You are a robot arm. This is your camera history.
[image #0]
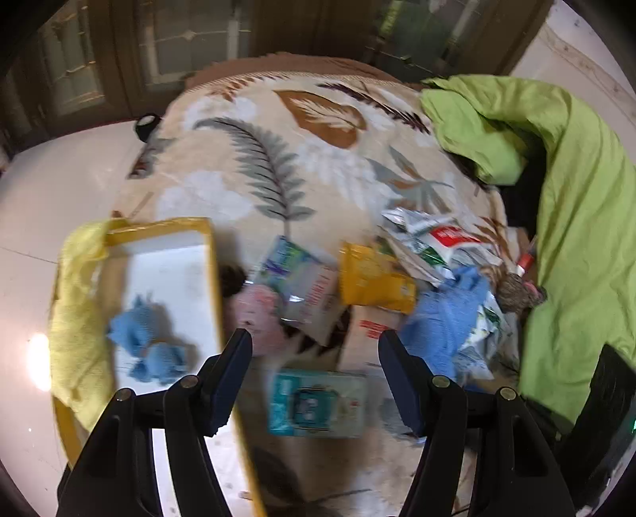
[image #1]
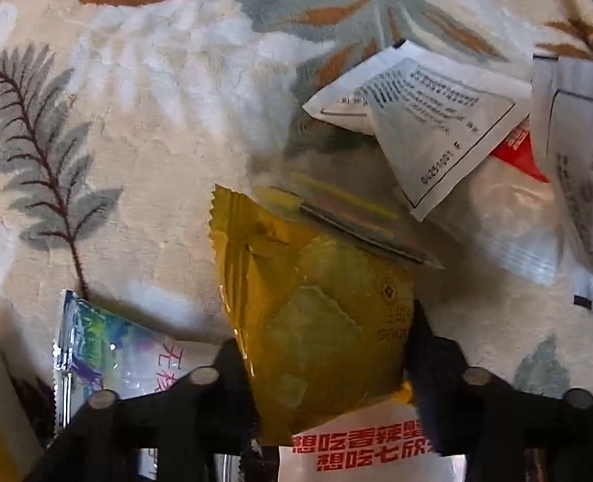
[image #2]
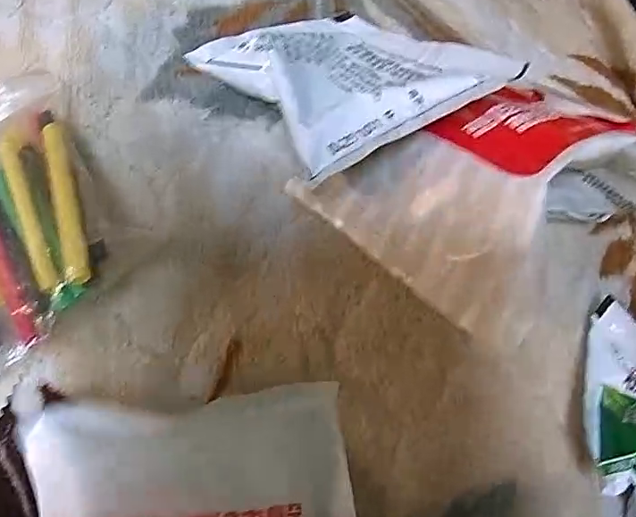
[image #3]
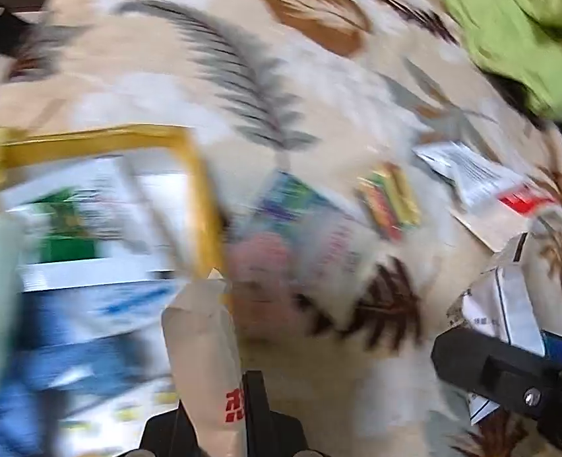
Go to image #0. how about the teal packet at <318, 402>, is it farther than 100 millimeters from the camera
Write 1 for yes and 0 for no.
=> 1
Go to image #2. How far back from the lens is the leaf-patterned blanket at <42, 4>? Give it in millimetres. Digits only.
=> 151
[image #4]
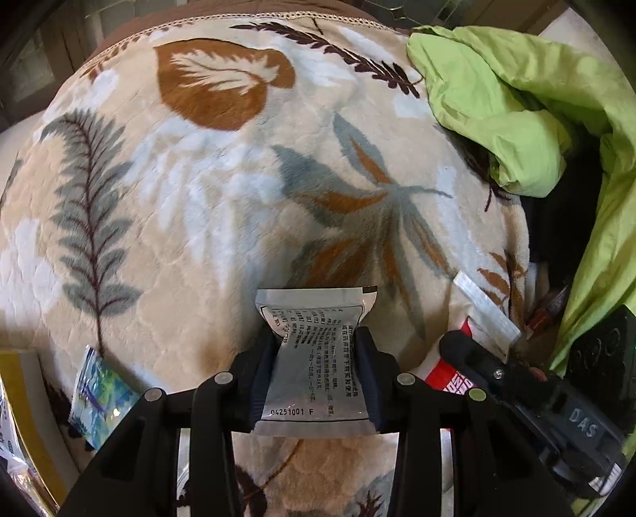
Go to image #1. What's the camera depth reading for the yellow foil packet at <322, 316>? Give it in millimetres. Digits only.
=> 90
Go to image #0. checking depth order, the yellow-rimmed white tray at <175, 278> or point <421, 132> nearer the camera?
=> yellow-rimmed white tray at <175, 278>
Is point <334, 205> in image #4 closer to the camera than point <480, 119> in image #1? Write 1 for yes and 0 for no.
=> 0
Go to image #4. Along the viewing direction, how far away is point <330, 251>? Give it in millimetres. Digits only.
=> 137
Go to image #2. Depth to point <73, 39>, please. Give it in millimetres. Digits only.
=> 147
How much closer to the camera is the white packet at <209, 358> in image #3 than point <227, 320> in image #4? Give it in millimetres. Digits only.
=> 34
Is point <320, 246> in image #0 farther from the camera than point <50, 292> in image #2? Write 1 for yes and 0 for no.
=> 1
